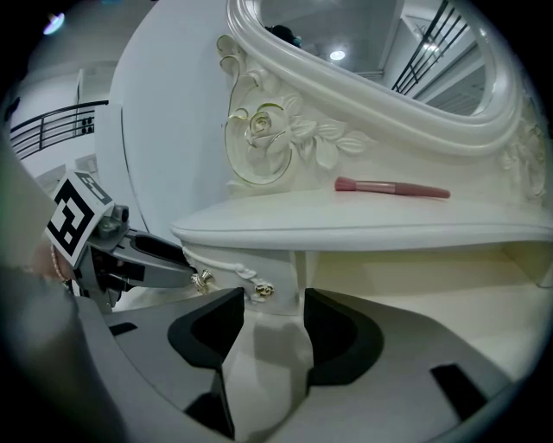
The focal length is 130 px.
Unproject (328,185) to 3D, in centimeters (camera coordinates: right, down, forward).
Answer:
(7.3, -5.2, 16.2)

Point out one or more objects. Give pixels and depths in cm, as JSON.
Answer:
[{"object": "drawer", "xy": [238, 261], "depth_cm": 9.6}]

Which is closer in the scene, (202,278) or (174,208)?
(202,278)

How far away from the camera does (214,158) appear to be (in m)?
0.267

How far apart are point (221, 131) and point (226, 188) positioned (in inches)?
5.09

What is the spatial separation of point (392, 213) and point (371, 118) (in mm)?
121

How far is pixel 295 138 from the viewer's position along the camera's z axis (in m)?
0.152

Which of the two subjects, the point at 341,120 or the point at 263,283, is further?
the point at 341,120

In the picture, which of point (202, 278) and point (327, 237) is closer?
point (327, 237)

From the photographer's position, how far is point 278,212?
0.115 metres

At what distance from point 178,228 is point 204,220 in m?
0.030

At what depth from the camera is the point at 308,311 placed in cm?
8.2

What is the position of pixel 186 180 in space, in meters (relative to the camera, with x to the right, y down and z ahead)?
(-0.266, -0.135, 0.343)

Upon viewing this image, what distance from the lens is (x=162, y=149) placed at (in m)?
0.345

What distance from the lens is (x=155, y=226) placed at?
2.075 ft

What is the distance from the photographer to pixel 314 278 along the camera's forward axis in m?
0.146

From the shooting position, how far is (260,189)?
0.209m

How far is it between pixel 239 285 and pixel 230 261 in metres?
0.022
